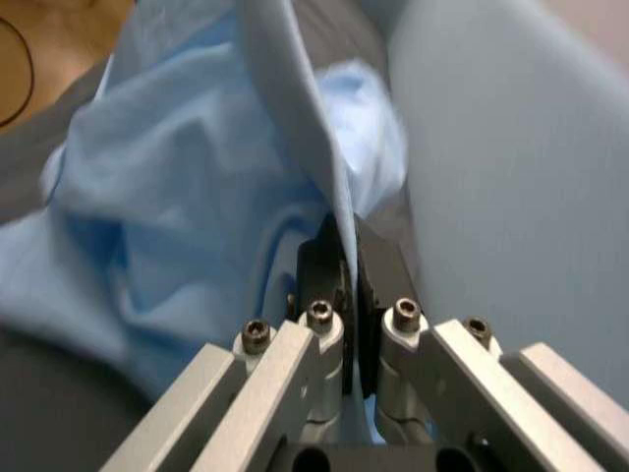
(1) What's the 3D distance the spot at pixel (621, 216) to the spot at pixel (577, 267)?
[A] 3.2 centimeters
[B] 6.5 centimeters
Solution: [B]
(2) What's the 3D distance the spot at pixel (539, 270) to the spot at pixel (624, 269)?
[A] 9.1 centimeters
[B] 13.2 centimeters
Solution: [A]
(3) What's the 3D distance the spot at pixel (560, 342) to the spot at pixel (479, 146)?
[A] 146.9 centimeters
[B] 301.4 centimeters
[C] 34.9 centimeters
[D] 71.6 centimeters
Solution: [C]
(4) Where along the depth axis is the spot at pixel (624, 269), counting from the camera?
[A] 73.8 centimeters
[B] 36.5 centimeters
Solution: [B]
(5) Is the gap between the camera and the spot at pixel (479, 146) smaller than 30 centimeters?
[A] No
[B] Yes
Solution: [A]
